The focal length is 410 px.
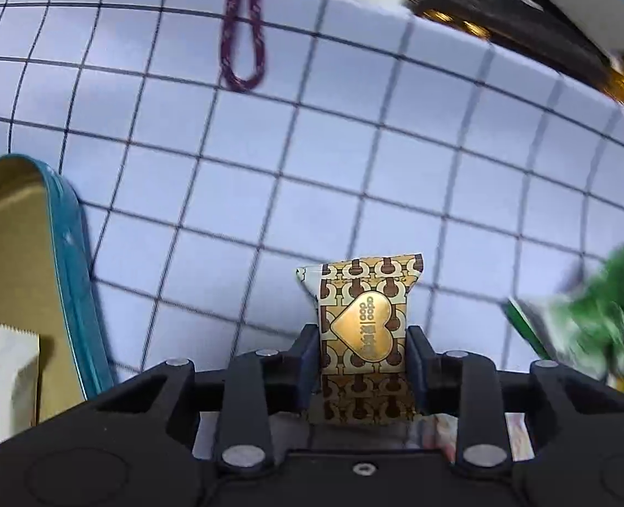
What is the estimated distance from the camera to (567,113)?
0.573 ft

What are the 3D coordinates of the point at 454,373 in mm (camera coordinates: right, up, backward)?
(36, -31, -97)

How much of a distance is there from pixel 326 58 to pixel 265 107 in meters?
0.04

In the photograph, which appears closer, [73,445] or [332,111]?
[73,445]

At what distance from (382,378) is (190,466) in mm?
93

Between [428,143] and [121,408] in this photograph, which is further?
[428,143]

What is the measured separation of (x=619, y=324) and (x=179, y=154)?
226 millimetres

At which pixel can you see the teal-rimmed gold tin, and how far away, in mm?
(71, 266), 161 mm

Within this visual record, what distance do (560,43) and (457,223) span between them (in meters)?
0.13

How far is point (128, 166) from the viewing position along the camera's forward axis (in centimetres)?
19.3

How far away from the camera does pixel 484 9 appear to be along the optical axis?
7.47 inches

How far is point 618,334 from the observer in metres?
0.15

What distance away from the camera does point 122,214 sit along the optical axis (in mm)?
191

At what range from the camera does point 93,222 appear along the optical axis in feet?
0.62

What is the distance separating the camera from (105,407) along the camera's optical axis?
0.08 meters

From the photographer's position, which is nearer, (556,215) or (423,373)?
(423,373)

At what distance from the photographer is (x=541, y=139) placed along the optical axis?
0.18m

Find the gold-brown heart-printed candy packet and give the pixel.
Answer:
(365, 338)

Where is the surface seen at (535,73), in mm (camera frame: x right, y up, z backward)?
(109, 90, -167)
